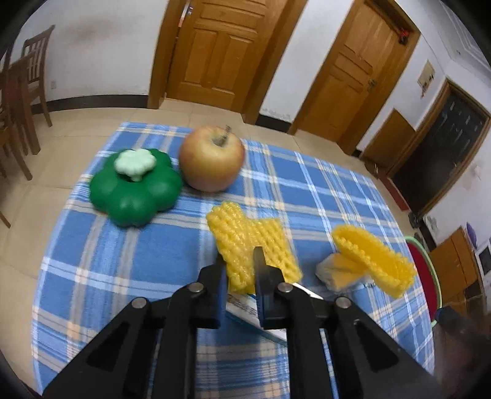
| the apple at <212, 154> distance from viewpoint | 164 mm |
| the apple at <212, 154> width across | 63 mm |
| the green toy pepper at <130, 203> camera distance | 135 mm |
